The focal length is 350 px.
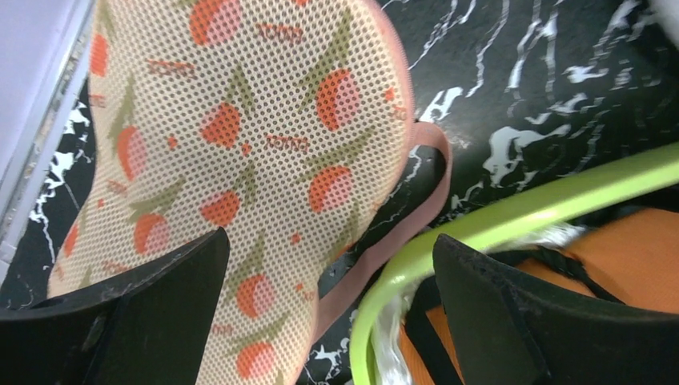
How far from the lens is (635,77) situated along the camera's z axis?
0.687 ft

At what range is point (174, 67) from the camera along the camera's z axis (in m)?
0.168

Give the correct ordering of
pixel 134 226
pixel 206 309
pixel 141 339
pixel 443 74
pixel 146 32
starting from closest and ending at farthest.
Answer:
pixel 141 339
pixel 206 309
pixel 146 32
pixel 134 226
pixel 443 74

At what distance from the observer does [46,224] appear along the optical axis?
252 mm

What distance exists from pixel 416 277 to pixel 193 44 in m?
0.155

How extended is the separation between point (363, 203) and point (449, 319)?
0.274 feet

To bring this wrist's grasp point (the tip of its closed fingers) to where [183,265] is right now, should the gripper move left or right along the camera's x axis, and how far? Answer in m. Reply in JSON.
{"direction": "left", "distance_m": 0.044}

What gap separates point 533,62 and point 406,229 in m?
0.129

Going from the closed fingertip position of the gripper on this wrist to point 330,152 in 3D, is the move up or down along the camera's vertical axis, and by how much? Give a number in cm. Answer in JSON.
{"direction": "up", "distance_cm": 4.1}

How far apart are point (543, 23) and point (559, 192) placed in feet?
0.354

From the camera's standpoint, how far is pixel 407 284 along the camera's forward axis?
0.543ft

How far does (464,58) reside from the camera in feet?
0.693

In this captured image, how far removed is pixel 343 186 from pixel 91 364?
0.456ft

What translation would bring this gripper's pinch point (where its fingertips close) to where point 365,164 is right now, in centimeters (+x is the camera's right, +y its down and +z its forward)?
(1.9, -3.5, 3.7)

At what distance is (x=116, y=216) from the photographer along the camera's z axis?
19.6 centimetres

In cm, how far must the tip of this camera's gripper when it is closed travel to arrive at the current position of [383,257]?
9.0

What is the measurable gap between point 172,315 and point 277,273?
0.098 metres

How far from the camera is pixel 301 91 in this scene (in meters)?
0.173

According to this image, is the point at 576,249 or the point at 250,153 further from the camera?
the point at 576,249

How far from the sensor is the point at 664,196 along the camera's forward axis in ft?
0.560

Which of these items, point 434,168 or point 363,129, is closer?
point 363,129

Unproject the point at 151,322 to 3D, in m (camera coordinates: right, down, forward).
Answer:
(-0.046, 0.032, 0.088)

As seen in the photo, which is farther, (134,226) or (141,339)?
(134,226)

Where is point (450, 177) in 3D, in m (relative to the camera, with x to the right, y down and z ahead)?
(0.075, -0.012, 0.223)

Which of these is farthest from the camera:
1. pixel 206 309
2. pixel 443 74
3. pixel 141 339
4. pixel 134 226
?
pixel 443 74

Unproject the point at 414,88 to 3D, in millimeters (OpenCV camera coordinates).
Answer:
(51, -67, 217)

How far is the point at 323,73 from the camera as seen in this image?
169 millimetres
